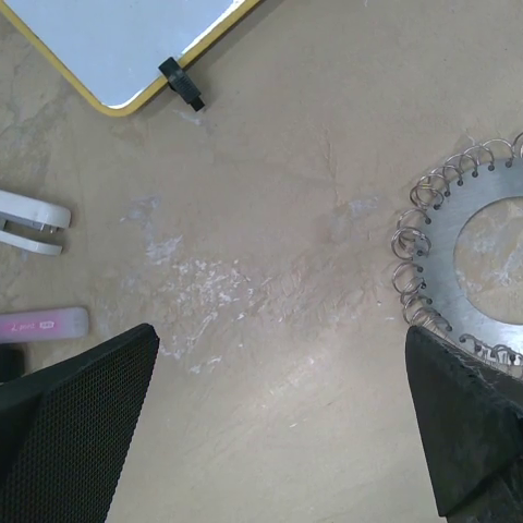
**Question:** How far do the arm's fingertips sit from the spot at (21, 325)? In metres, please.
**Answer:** about 0.286 meters

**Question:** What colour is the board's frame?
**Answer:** Yellow-gold

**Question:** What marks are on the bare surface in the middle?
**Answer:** White scuffs and flaky patches

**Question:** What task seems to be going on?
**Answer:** The open gripper is over a surface with scattered items, but no clear task can be seen yet.

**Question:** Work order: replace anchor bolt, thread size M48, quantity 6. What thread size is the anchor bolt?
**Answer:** M48

